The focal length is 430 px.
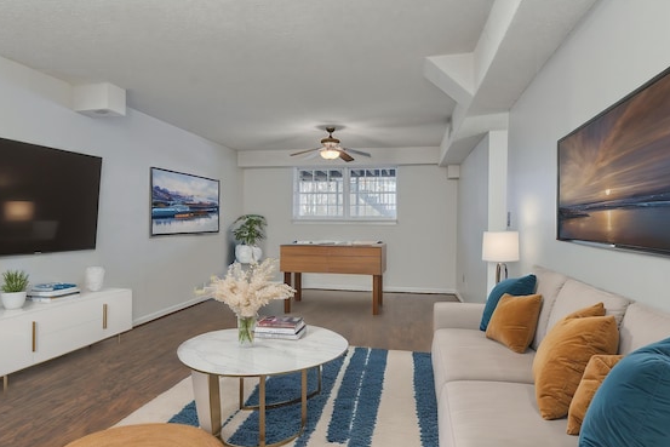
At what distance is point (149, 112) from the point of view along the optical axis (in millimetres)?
5044

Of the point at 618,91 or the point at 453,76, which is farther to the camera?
the point at 453,76

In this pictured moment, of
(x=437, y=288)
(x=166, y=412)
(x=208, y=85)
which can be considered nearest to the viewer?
(x=166, y=412)

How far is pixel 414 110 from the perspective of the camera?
16.1 feet

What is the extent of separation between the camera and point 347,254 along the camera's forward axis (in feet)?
18.8

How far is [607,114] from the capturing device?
2001 mm

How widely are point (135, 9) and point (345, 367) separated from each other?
284cm

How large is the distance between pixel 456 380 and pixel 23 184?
140 inches

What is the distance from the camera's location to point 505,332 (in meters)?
2.44

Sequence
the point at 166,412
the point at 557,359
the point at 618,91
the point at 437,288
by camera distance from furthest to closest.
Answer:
the point at 437,288
the point at 166,412
the point at 618,91
the point at 557,359

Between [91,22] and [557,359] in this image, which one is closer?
[557,359]

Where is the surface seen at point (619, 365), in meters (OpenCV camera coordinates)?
(0.81, 0.41, 1.21)

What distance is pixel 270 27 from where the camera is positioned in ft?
9.45

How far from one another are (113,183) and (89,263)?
0.88 metres

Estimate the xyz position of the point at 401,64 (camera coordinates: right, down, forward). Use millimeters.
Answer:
(545, -1291, 3533)

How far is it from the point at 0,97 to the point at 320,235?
5037mm

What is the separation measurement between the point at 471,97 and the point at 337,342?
7.43ft

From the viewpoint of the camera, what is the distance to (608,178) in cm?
200

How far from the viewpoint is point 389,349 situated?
12.8 feet

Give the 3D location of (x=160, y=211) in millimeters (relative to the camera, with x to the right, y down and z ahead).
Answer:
(-2166, -148, 5416)

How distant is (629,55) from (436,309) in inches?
78.5

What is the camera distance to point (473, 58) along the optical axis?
11.0ft

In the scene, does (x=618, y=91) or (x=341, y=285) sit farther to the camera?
(x=341, y=285)
